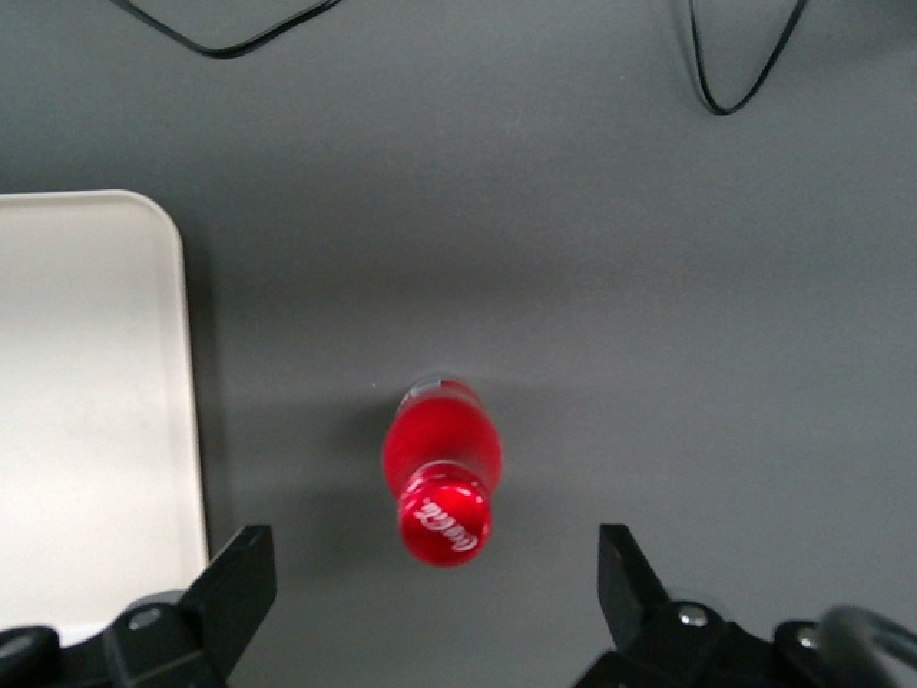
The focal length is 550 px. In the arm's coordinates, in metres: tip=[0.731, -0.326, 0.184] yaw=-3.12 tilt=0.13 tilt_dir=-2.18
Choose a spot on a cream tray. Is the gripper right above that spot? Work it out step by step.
Cream tray: pixel (86, 417)
Spot straight below the gripper: (430, 529)
Offset right in the picture ≈ -0.203 m
Offset up in the picture ≈ 0.009 m
Picture right, in the arm's axes = (cos(yaw), sin(yaw)) = (cos(-3.12), sin(-3.12)) = (-1.000, -0.022)
Picture up, in the arm's axes = (-sin(yaw), cos(yaw)) = (0.022, -1.000)
Move = offset right · picture right + offset up · picture up = -0.203 · (-1.000, -0.022) + 0.009 · (0.022, -1.000) = (0.203, -0.005) m
New position = tip + move = (0.731, -0.326) + (0.203, -0.005) = (0.934, -0.331) m
Length of the move = √(0.203² + (-0.005)²) = 0.203 m
Lined up (within 0.02 m)? 0.203 ≥ 0.02, so no
